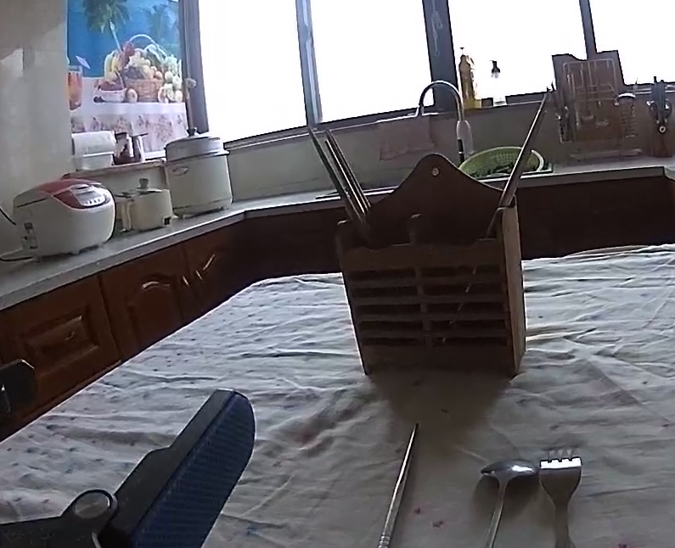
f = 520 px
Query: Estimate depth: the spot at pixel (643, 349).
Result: around 0.38 meters
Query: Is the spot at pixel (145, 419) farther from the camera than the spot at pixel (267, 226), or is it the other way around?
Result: the spot at pixel (267, 226)
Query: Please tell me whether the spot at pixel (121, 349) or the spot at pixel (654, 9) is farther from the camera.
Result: the spot at pixel (654, 9)
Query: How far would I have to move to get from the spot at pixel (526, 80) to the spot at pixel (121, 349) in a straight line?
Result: around 1.90 meters
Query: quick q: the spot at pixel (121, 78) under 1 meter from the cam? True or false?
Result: false
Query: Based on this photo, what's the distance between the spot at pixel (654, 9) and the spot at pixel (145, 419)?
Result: around 2.38 meters
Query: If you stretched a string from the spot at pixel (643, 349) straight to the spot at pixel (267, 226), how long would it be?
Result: around 1.57 meters
